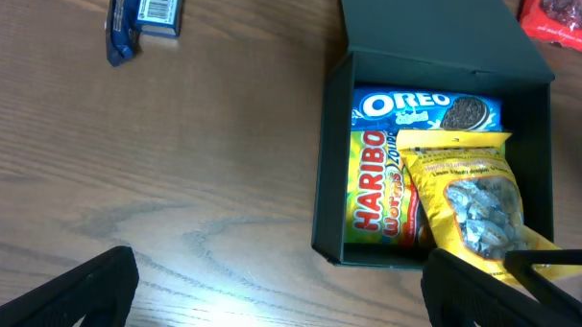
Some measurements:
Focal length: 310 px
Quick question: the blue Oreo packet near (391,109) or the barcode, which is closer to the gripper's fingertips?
blue Oreo packet
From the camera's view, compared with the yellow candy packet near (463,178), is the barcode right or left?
left
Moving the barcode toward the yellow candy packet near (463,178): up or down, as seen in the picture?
down
